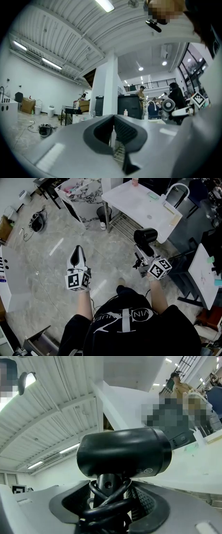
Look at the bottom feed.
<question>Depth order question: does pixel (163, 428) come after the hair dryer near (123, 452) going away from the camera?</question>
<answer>yep</answer>
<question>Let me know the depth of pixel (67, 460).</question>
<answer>It's roughly 397.9 centimetres from the lens.</answer>
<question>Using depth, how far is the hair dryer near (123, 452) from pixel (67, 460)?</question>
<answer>483.2 centimetres or so.</answer>
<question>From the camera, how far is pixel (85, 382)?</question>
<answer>139.8 centimetres or so.</answer>
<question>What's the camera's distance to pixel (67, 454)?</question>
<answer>Depth: 398.4 centimetres.</answer>
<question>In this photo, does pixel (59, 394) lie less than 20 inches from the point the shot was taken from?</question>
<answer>nope</answer>
